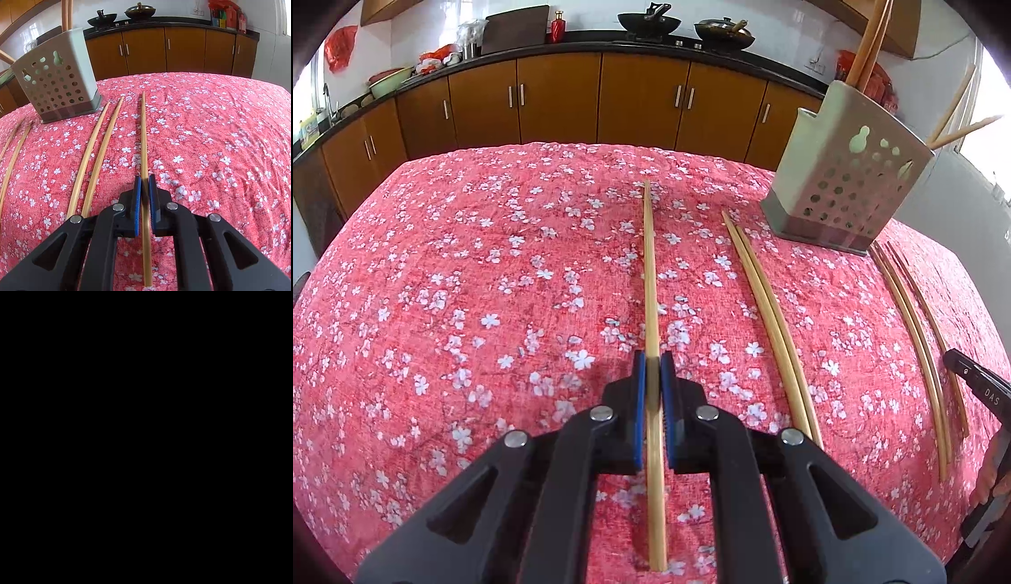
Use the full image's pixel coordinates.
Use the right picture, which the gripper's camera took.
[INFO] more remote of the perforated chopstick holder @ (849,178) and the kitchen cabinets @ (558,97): kitchen cabinets
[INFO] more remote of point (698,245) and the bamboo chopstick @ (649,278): point (698,245)
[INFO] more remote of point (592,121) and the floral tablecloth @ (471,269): point (592,121)
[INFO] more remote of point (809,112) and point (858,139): point (809,112)
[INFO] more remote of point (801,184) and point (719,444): point (801,184)
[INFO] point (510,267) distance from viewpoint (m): 0.16
